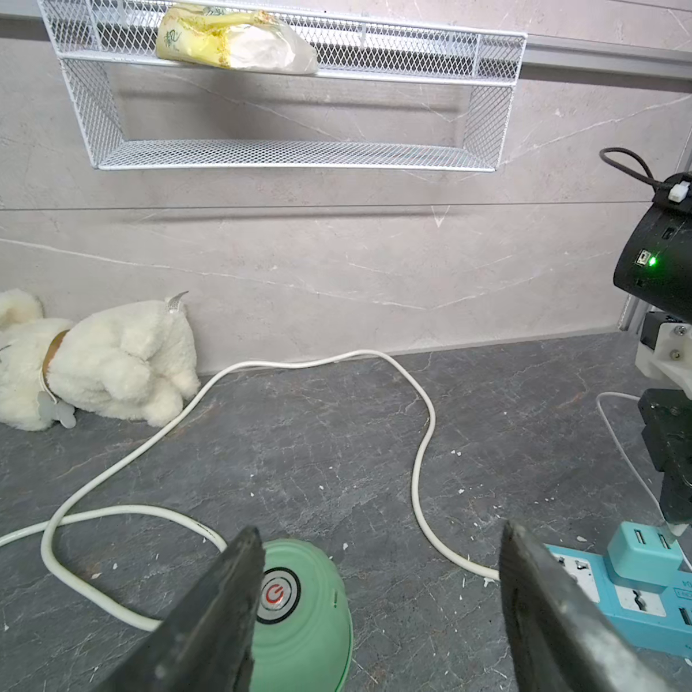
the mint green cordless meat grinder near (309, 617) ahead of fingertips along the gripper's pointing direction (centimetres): 6.5
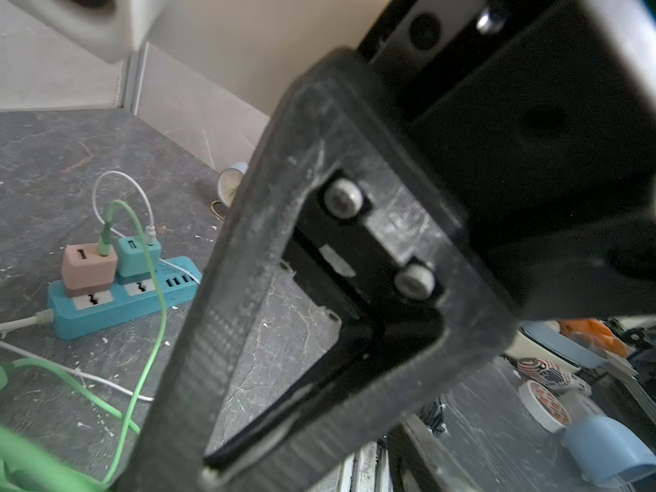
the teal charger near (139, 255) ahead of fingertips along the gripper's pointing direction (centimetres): 23.0
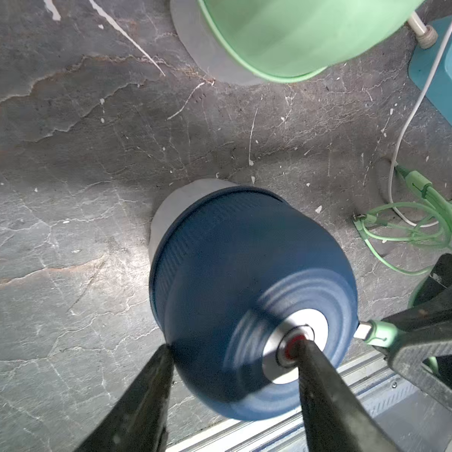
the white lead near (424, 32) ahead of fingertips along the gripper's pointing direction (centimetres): 19.9
